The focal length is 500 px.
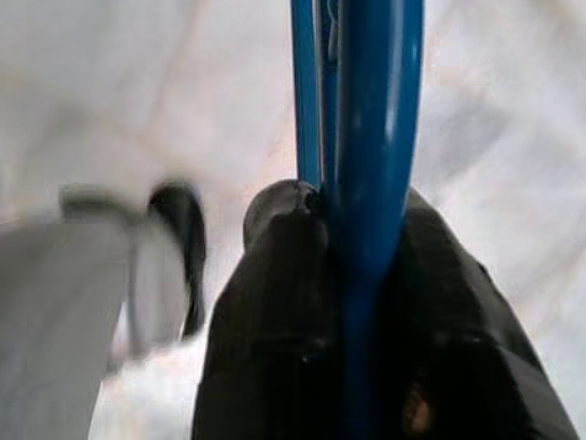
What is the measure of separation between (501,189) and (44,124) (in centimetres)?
59.2

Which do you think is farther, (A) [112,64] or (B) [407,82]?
(A) [112,64]

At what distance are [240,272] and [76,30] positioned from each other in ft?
1.990

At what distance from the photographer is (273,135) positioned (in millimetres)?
617

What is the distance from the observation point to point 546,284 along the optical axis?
2.327ft

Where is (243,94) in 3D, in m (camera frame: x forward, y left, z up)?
(0.606, 0.061, 0.156)

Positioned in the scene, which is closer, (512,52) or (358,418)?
(358,418)

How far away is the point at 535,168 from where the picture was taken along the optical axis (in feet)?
2.222

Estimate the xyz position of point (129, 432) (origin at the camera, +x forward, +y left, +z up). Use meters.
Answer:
(0.631, 0.214, -0.277)

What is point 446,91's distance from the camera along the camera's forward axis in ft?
2.120

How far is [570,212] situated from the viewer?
0.699 meters

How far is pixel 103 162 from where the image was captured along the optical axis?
1.946 ft

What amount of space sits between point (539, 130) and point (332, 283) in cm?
69.9

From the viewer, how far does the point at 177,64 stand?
588 mm

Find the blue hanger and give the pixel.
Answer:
(361, 113)

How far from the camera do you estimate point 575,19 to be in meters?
0.663

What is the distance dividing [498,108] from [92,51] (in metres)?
0.518
